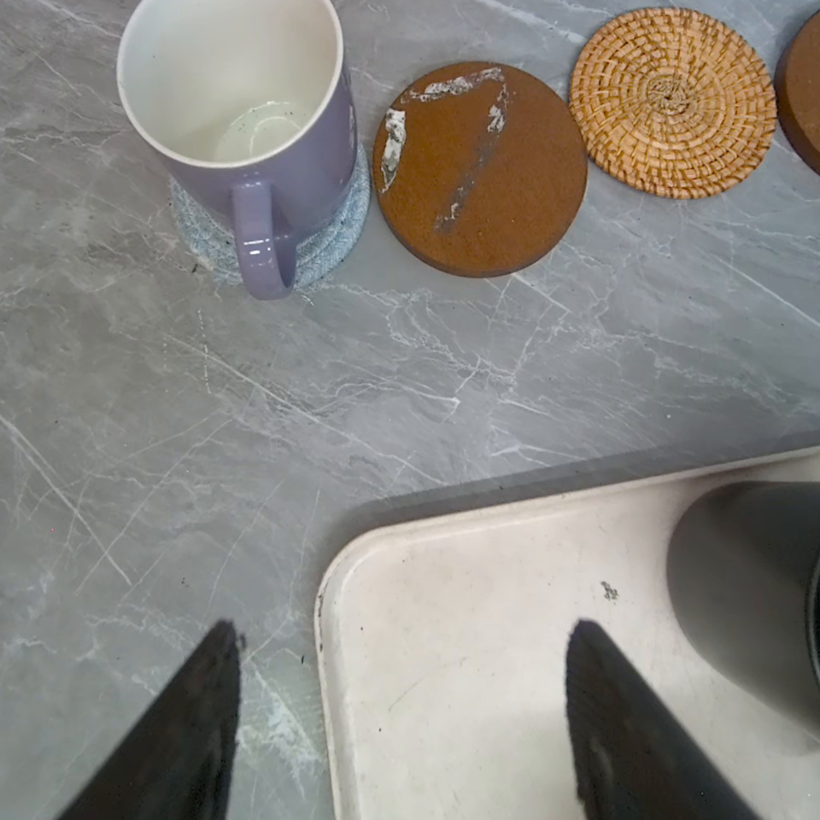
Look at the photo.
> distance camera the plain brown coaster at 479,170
around 29.1 cm
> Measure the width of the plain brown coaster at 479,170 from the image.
around 10.8 cm
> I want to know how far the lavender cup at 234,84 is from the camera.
around 28.0 cm
